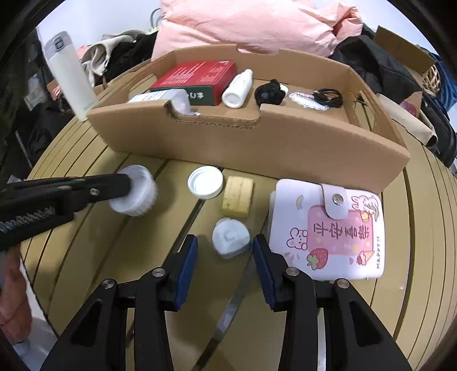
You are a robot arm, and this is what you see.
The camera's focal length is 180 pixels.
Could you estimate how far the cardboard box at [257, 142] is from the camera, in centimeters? 11.8 cm.
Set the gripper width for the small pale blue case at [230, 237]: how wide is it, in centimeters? 2.7 cm.
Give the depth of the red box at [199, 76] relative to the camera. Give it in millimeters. 199 mm.
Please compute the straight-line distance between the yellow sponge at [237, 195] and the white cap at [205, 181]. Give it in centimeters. 3.0 cm.
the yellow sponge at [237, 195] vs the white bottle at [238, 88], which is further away The white bottle.
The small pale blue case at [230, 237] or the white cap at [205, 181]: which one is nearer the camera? The small pale blue case.
